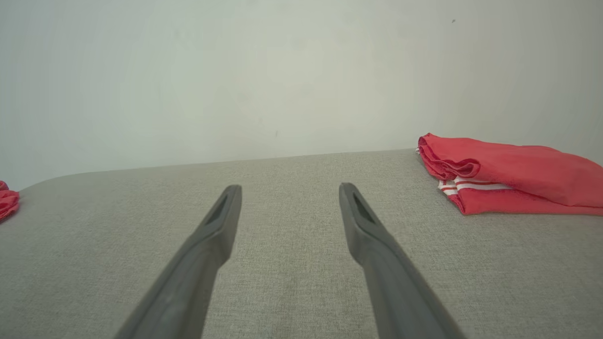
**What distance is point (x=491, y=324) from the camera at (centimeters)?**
16.0 centimeters

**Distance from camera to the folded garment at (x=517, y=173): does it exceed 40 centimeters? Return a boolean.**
false

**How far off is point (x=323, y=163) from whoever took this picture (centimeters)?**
41.4 centimeters

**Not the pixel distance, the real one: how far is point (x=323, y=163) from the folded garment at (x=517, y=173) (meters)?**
0.250 meters

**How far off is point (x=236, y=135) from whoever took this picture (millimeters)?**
623 millimeters

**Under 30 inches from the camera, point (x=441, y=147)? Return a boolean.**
true

